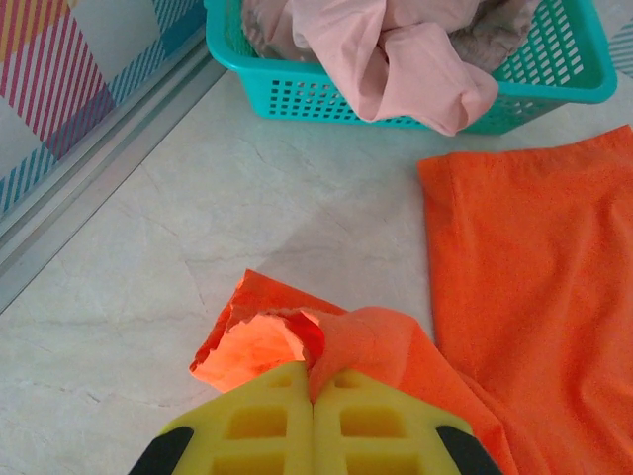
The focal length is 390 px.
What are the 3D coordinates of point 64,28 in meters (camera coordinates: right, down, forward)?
(-0.202, -0.173, 0.316)

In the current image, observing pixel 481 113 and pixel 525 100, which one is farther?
pixel 525 100

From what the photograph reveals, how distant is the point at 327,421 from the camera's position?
0.212 ft

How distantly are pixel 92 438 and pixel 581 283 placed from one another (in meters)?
0.435

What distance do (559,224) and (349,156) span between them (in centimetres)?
22.0

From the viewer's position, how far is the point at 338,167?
0.386 metres

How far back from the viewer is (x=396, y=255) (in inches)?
14.24

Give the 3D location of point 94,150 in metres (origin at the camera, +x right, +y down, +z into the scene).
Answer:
(-0.210, -0.085, 0.373)

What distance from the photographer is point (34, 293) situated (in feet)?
1.003

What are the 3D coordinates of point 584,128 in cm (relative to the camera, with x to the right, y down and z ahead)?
(32.2, -13.0, 45.2)

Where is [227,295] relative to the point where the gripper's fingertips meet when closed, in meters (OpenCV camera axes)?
(-0.071, 0.012, 0.234)

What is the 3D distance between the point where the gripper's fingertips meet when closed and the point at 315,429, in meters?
0.030

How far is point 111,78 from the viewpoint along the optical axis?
0.391 metres

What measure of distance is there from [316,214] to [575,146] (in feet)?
0.996

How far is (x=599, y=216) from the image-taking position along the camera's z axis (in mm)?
394

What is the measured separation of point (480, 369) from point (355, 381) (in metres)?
0.286

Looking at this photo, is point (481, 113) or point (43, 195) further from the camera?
point (43, 195)

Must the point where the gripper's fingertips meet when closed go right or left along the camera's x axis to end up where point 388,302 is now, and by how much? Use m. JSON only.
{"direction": "right", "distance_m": 0.068}

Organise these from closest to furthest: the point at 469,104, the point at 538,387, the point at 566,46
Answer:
1. the point at 469,104
2. the point at 538,387
3. the point at 566,46

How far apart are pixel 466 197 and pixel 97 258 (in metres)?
0.335

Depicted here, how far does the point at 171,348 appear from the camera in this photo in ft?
1.005

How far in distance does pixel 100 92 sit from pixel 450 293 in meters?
0.393

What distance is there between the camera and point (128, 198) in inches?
13.53

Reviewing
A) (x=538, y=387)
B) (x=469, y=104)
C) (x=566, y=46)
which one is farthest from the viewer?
(x=566, y=46)

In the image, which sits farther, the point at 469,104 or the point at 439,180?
the point at 439,180

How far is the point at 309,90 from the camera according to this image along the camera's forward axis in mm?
326

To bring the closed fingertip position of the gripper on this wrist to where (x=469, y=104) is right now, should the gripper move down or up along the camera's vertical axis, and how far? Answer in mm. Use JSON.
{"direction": "up", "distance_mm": 129}
